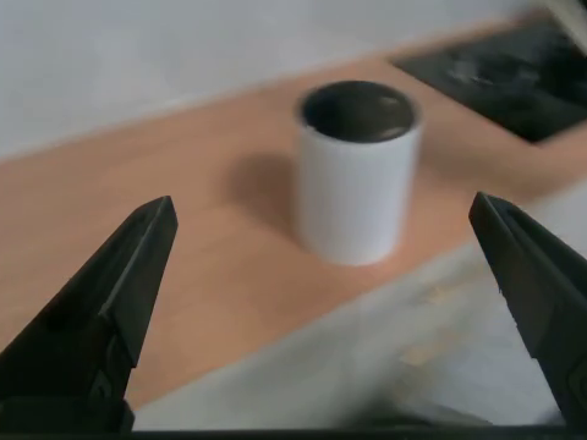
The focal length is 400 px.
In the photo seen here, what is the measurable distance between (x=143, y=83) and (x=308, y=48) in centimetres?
39.7

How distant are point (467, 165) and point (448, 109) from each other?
7.43 inches

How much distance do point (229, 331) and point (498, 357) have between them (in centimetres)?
115.2

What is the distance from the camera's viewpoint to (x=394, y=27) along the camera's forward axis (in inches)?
41.89

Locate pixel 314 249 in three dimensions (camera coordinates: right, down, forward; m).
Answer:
(0.030, 0.042, 0.559)

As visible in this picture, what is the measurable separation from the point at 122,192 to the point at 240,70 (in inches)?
16.28

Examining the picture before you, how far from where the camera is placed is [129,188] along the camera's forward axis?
2.179 feet

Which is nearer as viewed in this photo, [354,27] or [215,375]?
[215,375]

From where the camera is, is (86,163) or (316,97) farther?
(86,163)

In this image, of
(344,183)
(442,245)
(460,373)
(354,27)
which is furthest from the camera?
(460,373)

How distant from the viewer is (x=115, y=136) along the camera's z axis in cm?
76.8

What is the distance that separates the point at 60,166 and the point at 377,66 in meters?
0.72

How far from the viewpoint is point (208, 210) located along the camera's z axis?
628mm

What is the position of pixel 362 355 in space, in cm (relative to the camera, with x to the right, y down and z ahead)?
(9.8, 19.2, 56.1)

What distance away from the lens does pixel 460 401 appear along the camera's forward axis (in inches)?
47.69

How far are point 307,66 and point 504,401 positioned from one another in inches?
45.72

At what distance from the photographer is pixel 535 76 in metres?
0.94

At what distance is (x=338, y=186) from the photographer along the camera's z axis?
45.3cm

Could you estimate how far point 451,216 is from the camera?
62.3 cm

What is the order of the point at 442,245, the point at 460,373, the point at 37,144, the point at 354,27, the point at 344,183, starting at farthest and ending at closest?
the point at 460,373 > the point at 354,27 > the point at 37,144 > the point at 442,245 > the point at 344,183

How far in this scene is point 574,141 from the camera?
76.8 centimetres

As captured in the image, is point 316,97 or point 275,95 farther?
point 275,95

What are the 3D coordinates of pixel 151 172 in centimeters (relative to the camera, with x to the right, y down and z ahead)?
(-24.6, -8.1, 69.1)
